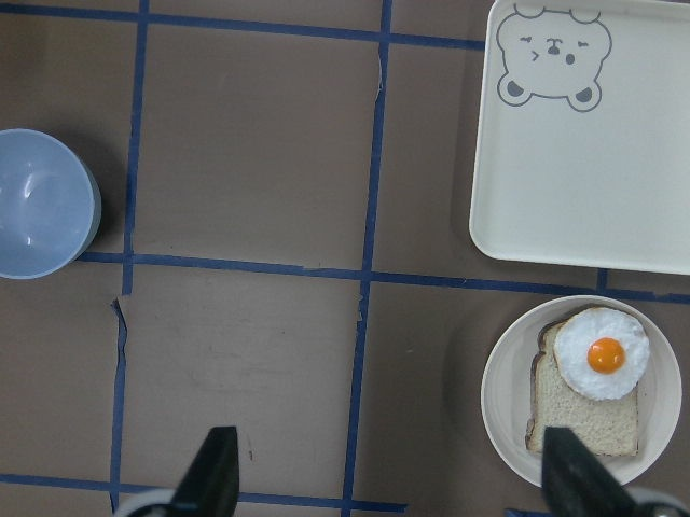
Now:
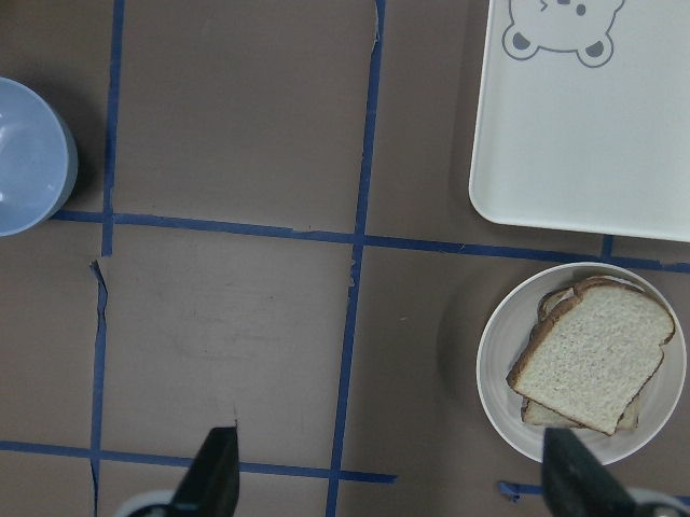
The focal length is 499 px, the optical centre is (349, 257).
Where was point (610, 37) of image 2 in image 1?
[598, 83]
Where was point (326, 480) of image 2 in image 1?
[338, 511]
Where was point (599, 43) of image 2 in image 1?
[588, 89]
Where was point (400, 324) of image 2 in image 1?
[407, 356]
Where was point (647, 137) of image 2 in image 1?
[636, 175]
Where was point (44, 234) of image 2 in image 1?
[68, 275]
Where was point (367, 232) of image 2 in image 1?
[373, 268]
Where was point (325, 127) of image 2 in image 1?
[333, 171]
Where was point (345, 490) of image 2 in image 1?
out of view
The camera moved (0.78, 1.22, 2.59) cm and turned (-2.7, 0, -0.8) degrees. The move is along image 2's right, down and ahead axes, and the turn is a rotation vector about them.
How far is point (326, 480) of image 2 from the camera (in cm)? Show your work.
Same point in image 1: (338, 511)
Lens distortion: small
With the camera's turn undone = (338, 511) rotated by (2.7, 0, 0.8) degrees = (335, 482)
Parallax in x = 335 - 326 = 9 px, too small to triangulate
Estimated depth: about 50.0 cm
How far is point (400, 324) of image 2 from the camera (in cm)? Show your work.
Same point in image 1: (407, 356)
Lens distortion: small
With the camera's turn undone = (407, 356) rotated by (2.7, 0, 0.8) degrees = (405, 333)
Parallax in y = 333 - 324 = 9 px, too small to triangulate
Estimated depth: about 48.7 cm
